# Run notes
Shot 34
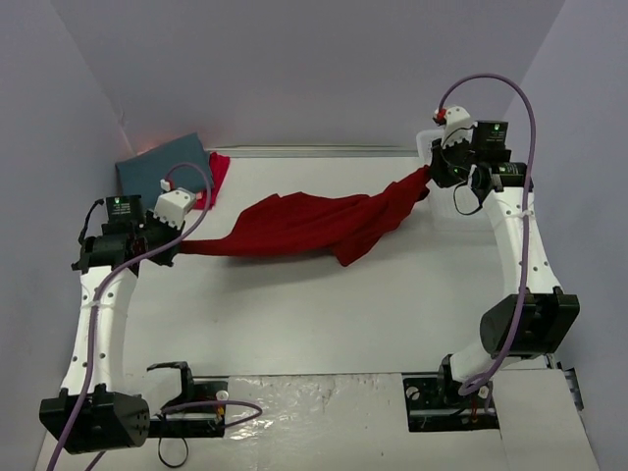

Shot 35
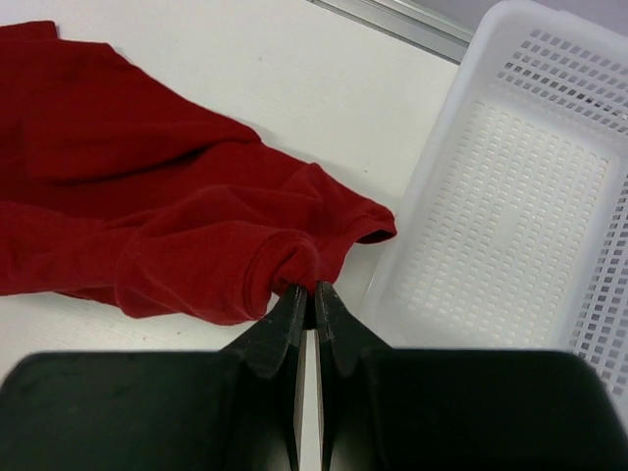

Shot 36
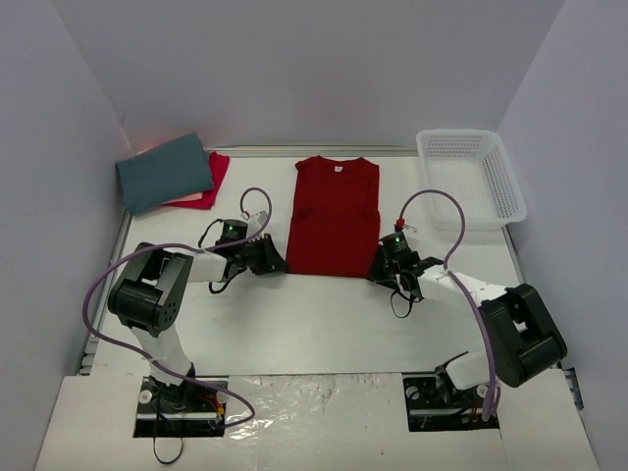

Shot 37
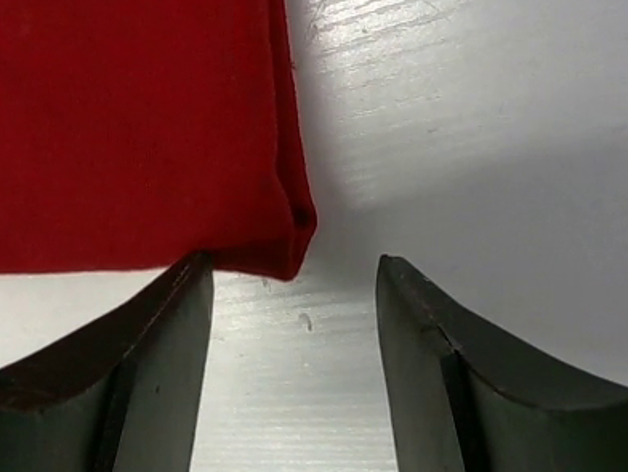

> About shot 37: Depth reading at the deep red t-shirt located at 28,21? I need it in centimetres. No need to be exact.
roughly 15 cm
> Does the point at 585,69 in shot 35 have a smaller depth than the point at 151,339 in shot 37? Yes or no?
no
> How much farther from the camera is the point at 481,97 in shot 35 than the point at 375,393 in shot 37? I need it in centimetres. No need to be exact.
28 cm
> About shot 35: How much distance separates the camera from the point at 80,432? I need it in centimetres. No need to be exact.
roughly 3 cm
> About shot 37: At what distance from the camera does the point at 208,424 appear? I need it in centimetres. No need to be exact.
roughly 19 cm
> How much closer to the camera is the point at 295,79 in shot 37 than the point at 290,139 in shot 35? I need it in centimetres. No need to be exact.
29 cm
